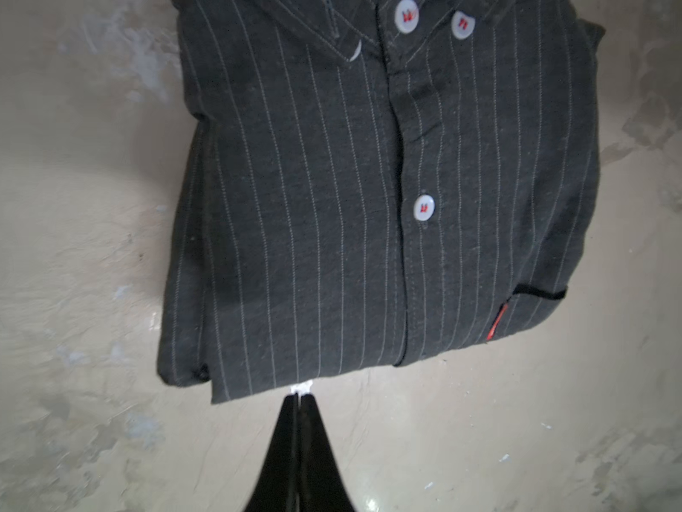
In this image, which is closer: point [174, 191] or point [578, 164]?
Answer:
point [174, 191]
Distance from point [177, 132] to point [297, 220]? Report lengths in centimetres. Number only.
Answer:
8
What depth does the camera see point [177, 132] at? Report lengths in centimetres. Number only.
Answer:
14
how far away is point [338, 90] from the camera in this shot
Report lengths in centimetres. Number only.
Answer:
12
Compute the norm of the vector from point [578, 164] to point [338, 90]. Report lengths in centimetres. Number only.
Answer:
14
